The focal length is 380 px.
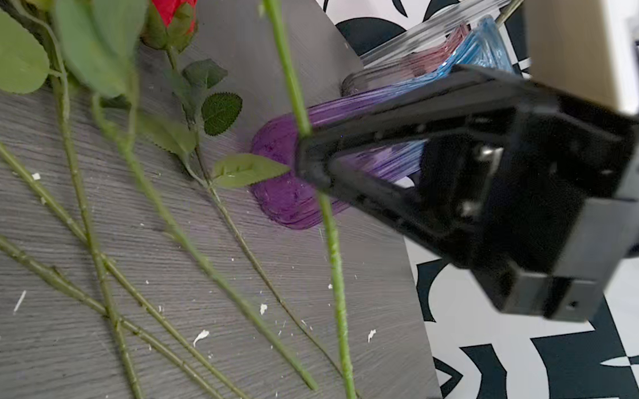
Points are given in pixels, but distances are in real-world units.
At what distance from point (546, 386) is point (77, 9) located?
0.839 meters

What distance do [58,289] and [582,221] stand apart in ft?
0.712

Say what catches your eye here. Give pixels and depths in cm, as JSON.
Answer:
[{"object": "blue-purple vase", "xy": [287, 198], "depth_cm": 34.6}]

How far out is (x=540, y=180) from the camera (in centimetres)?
14.0

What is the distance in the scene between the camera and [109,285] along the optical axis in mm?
202

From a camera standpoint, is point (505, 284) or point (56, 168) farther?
point (56, 168)

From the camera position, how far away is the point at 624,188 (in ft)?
0.386

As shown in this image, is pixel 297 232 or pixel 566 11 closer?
pixel 566 11

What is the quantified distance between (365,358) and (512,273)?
370mm

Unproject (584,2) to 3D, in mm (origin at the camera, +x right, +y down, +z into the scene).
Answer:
(82, -57, 128)

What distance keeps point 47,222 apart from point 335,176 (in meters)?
0.148

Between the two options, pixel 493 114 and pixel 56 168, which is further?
pixel 56 168

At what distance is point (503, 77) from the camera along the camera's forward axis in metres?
0.154

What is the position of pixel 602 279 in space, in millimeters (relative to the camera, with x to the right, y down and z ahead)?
(90, 24, 132)

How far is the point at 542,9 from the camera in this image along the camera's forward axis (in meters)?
0.145

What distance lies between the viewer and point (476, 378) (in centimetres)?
76.3

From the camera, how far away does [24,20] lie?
187mm

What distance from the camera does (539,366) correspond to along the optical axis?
72.2 cm
